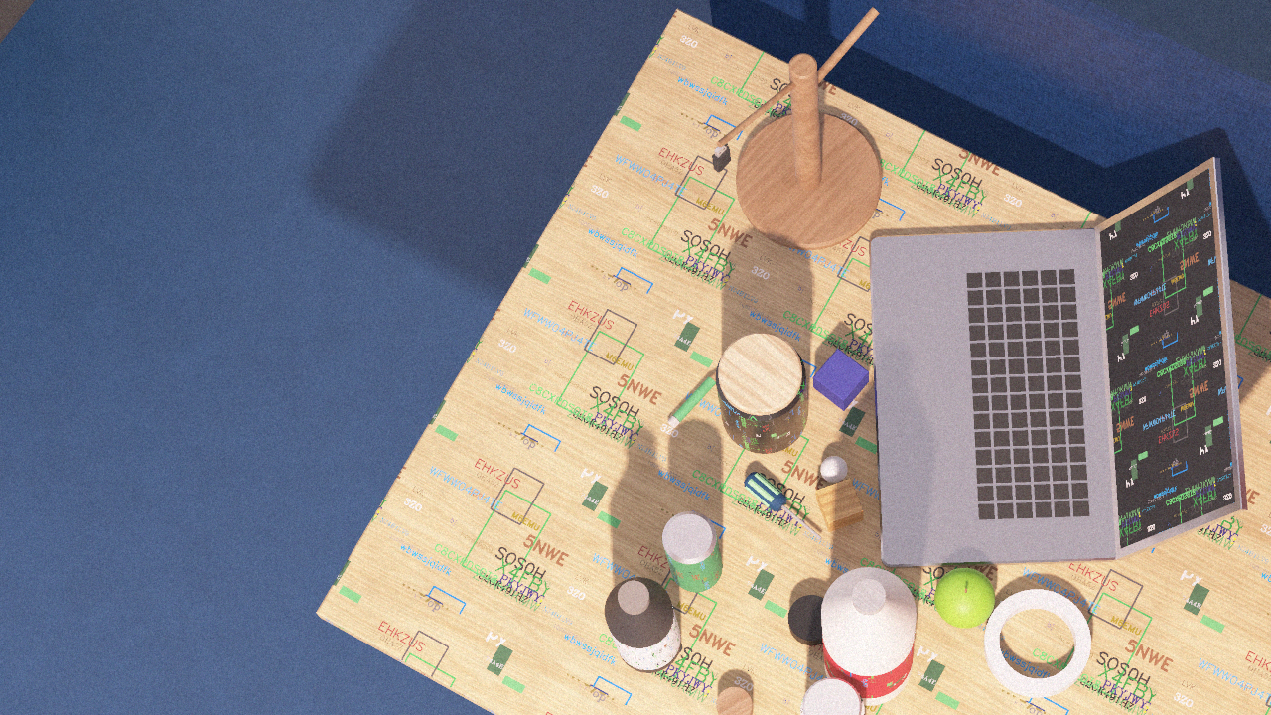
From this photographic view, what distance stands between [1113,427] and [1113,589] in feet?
0.538

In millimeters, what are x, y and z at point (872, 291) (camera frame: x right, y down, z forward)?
(246, -69, 2989)

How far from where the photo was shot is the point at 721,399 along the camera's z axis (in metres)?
2.846

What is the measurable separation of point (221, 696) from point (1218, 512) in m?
1.631

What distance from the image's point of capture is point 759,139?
304.6cm

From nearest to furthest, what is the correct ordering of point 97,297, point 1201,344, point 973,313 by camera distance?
point 1201,344 < point 973,313 < point 97,297

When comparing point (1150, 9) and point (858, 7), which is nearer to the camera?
point (858, 7)

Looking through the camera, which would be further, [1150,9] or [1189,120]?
[1150,9]

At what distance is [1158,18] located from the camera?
160.21 inches

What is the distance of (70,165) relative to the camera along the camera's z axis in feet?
13.546

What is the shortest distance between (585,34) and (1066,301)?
1.333m

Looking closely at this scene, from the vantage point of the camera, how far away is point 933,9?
295.5cm

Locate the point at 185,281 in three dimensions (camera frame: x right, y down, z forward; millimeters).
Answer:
(-636, -107, 4063)

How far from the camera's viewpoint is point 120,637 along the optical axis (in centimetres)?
391.7

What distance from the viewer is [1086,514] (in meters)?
2.901

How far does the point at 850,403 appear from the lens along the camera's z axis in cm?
296.6

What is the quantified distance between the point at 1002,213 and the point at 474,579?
67.1cm
